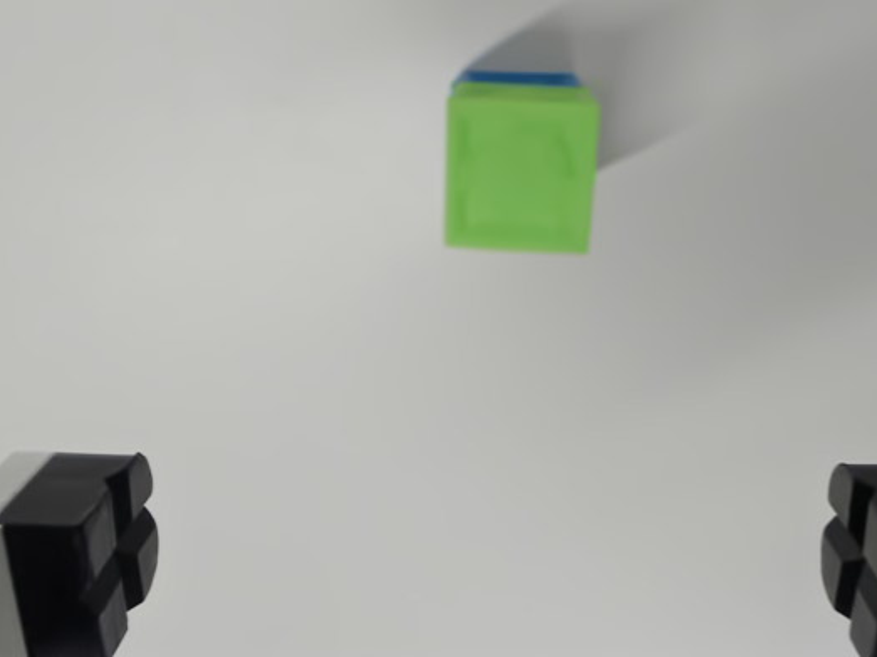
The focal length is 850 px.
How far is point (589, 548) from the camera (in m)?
0.477
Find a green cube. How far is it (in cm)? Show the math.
Pixel: (522, 144)
Edges: (448, 163), (594, 171)
Apparent span = sqrt((594 - 448)**2 + (171 - 163)**2) = 146 px
True span ~ 5.2 cm
Depth = focal length * true span / apparent span = 850 * 5.2 / 146 = 30.3 cm
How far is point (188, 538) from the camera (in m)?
0.479
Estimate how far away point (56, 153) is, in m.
0.413
